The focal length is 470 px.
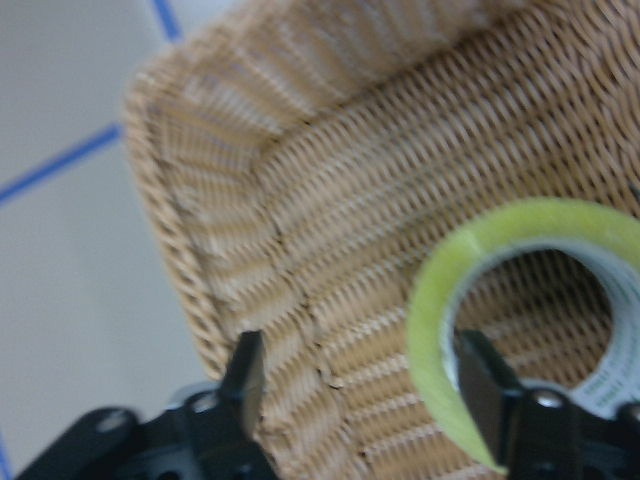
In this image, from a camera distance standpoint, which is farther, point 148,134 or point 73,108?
point 73,108

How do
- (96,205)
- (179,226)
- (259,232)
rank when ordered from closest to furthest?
(179,226) < (259,232) < (96,205)

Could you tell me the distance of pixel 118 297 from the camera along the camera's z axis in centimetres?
30.2

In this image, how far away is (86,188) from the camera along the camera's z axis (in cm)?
30.6

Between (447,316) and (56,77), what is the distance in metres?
0.294

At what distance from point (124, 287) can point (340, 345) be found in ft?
0.488

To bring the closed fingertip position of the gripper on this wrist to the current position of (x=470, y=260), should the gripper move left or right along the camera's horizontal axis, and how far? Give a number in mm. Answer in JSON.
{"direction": "right", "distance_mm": 46}

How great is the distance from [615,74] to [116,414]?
0.812 ft

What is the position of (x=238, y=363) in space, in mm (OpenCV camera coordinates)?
(-25, 34, 128)

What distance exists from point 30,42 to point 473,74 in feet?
0.950

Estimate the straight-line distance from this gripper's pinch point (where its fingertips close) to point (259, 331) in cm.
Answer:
3.6

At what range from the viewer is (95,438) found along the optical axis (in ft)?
0.309

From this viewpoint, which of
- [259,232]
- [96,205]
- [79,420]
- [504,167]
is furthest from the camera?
[96,205]

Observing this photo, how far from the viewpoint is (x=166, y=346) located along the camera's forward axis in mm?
294

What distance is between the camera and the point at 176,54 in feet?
0.672

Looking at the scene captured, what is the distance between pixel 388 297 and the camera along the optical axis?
0.807ft

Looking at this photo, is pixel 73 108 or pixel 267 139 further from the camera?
pixel 73 108

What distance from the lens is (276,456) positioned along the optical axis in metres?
0.213

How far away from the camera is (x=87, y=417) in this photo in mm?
101

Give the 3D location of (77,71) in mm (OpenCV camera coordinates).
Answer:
(-165, -110, 306)

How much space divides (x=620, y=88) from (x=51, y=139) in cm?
33.6

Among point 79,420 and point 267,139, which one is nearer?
point 79,420

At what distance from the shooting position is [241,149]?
256 mm

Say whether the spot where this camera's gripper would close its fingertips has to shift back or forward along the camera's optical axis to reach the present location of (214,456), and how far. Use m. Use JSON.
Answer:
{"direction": "back", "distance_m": 0.078}

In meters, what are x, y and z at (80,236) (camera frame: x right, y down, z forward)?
(-0.164, -0.001, 0.308)

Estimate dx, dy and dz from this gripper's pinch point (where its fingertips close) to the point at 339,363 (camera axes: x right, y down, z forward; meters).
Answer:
(-0.006, 0.028, 0.092)

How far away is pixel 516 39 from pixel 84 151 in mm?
267
